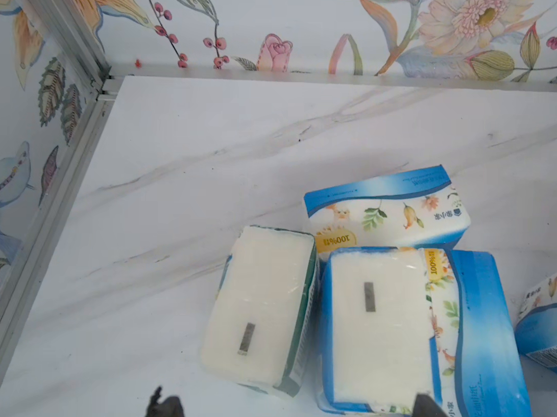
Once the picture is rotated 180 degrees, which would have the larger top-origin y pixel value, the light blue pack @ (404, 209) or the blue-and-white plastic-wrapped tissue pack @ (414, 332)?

The light blue pack.

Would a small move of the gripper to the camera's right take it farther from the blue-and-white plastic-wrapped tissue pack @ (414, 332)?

No.

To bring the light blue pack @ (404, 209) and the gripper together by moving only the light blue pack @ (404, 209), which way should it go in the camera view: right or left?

Left.

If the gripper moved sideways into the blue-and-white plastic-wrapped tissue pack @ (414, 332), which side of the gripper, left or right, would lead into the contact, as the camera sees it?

Right.

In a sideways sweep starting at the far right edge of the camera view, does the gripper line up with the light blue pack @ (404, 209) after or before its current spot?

Before.

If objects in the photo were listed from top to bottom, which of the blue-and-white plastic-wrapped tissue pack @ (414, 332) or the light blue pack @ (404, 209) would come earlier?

The light blue pack.

